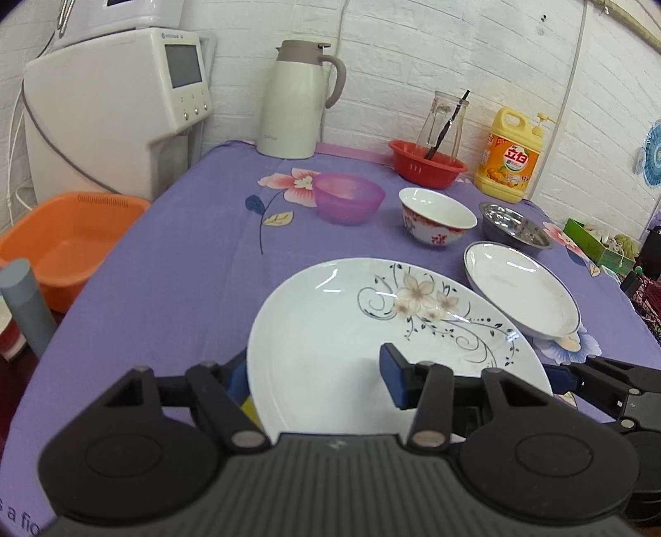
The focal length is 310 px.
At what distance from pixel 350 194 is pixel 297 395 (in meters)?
0.356

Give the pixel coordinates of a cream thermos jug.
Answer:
(296, 99)

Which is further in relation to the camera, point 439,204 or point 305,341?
point 439,204

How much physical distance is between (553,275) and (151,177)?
2.393 ft

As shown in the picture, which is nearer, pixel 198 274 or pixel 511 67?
pixel 198 274

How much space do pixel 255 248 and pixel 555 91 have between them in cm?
92.8

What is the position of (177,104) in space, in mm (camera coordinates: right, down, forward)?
(-304, -316, 449)

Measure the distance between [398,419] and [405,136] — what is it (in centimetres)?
73.1

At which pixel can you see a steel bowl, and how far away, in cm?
[514,225], 48.3 cm

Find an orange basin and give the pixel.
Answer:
[62, 244]

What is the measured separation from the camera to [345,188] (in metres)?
0.443

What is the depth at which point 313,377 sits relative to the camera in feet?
0.489

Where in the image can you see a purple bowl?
(348, 198)

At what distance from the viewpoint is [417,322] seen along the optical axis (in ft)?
0.648

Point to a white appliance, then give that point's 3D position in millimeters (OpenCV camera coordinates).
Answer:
(120, 116), at (-415, -298, 412)

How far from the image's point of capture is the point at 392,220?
0.451 metres

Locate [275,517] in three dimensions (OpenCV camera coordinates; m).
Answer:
(-0.011, 0.040, 0.038)

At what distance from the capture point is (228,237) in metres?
0.334

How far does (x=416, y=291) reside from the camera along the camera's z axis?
0.207 m

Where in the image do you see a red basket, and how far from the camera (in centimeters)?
(427, 163), 57.2 centimeters

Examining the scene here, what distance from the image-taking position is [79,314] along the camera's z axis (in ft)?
0.649

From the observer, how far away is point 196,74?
51.7 centimetres

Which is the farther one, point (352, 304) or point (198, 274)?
point (198, 274)
